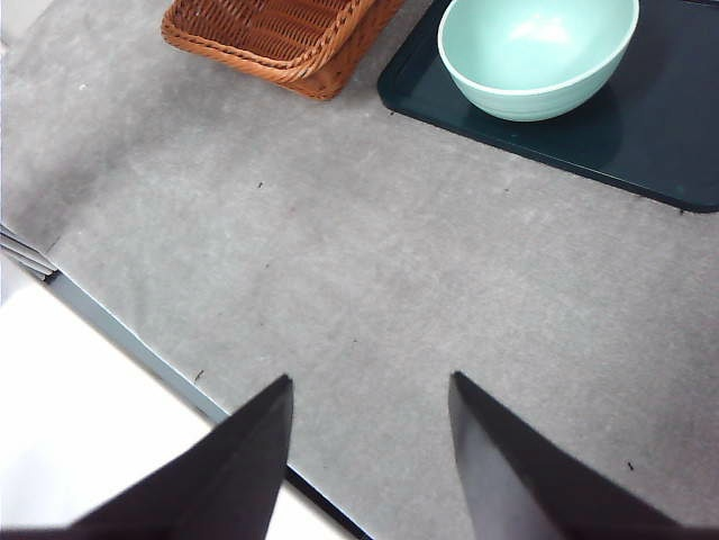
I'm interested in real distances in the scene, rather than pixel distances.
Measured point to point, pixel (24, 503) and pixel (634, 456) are 408 millimetres apart.
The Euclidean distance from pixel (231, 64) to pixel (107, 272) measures 202 millimetres.
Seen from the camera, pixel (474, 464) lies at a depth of 99 millimetres.
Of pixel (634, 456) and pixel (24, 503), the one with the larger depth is pixel (24, 503).
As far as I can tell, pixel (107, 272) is 431 millimetres from the camera.
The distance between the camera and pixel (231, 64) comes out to 398 millimetres.
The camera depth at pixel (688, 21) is 349 millimetres.
